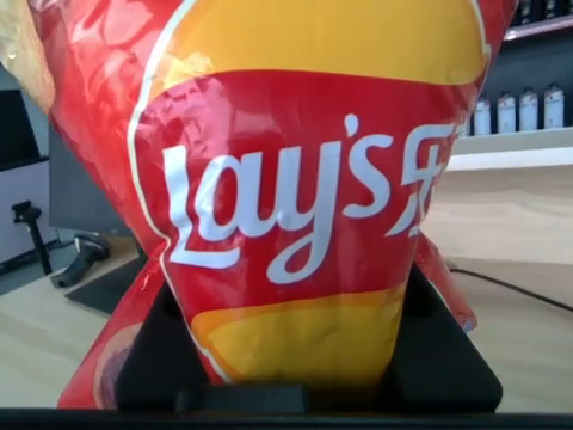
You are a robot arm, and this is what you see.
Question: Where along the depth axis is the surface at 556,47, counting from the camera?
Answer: around 1.604 m

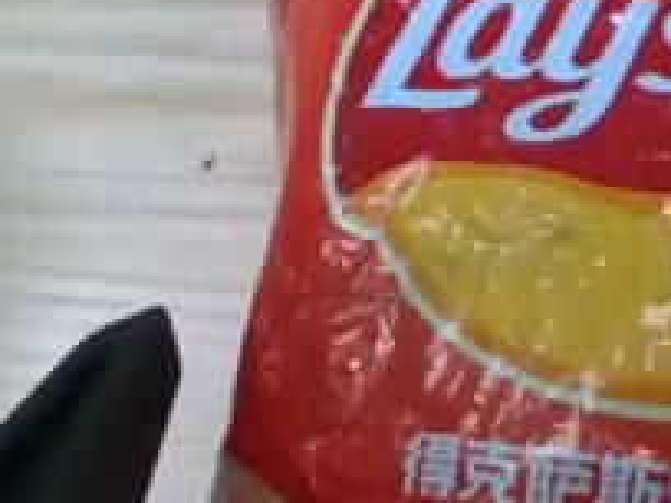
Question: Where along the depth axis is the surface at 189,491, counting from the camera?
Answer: around 0.194 m

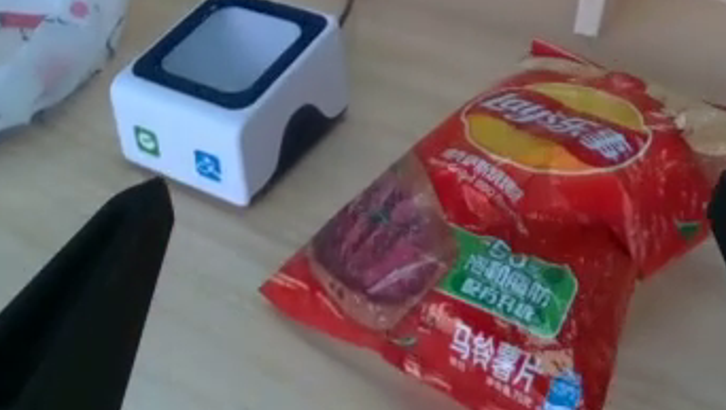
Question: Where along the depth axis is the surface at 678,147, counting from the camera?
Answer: around 0.299 m

